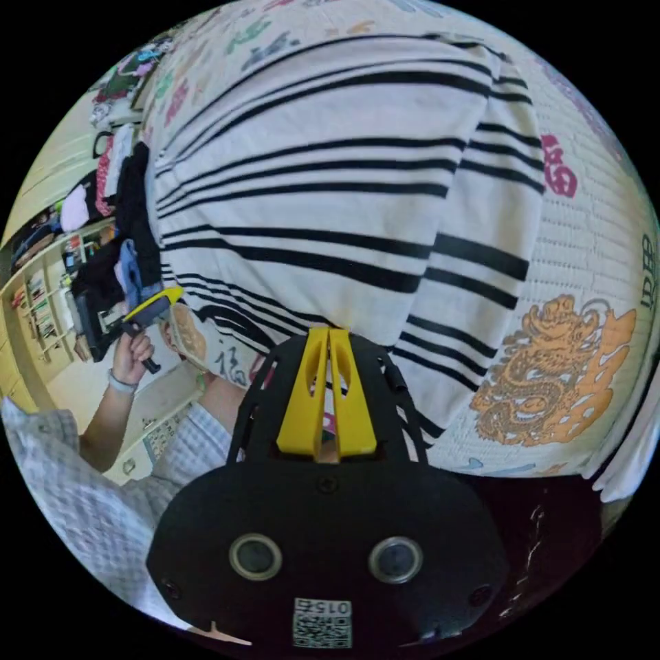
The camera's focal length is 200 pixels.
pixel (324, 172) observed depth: 10.4 cm
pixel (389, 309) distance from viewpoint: 13.6 cm
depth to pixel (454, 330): 12.2 cm
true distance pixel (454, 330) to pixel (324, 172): 14.1 cm
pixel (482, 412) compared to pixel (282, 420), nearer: pixel (282, 420)
